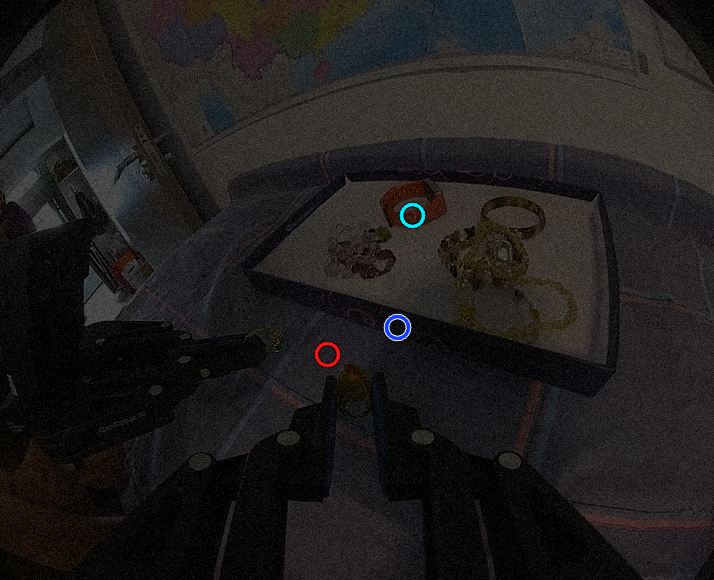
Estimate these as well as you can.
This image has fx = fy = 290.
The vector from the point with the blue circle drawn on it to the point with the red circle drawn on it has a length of 5 centimeters.
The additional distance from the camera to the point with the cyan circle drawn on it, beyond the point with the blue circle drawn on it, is 8 centimeters.
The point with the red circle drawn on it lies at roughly 19 centimeters from the camera.
